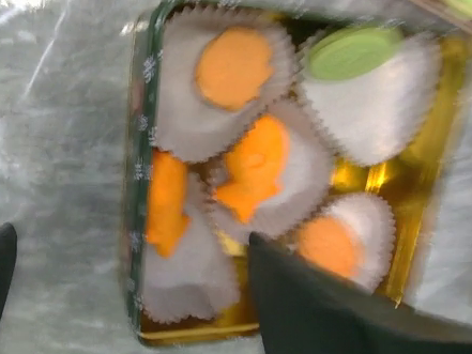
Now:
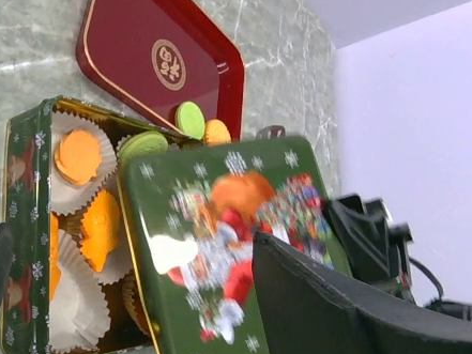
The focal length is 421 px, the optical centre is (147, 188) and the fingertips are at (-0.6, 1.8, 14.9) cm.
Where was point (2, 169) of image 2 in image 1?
[127, 88]
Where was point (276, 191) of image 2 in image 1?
out of view
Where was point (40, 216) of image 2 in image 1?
[142, 176]
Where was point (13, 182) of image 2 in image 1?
[133, 111]
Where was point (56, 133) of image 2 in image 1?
[196, 38]
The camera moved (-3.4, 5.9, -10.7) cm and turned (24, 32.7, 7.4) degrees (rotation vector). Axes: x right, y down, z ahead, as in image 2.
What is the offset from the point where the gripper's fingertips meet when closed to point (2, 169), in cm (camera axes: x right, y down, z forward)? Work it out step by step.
Match in image 1: (127, 88)
Lens distortion: small
Corrected for the turn = (127, 88) rotated by (-24, -32.7, -7.4) degrees = (-158, 293)
Shift in x = -158 − 2 = -160 px
Pixels from centre = -158 − 147 = -305 px
Depth = (focal length × move right − pixels from centre × move ahead) / shift = (421 × (-3.4) − (-305) × (-10.7)) / (-160) = (-1431.4 − 3263.5) / (-160) = -4694.9 / (-160) = 29.3 cm
Right of the camera = (x − centre x) × depth / focal length = (2 − 147) × 29.3 / 421 = -10.1 cm
Down from the camera = (y − centre y) × depth / focal length = (169 − 188) × 29.3 / 421 = -1.3 cm
From the fingertips = (right, down, depth) − fingertips = (-10.1, -1.3, 29.3) − (-0.6, 1.8, 14.9) = (-9.5, -3.1, 14.4) cm
Between the fingers? no
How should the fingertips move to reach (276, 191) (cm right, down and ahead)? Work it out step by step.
Match in image 1: out of view, so can't triangulate
Depth ≈ 32.9 cm
Right of the camera = (x − centre x) × depth / focal length = (276 − 147) × 32.9 / 421 = 10.1 cm
Down from the camera = (y − centre y) × depth / focal length = (191 − 188) × 32.9 / 421 = 0.2 cm
From the fingertips = (right, down, depth) − fingertips = (10.1, 0.2, 32.9) − (-0.6, 1.8, 14.9) = (10.7, -1.6, 18.0) cm
Between the fingers? no
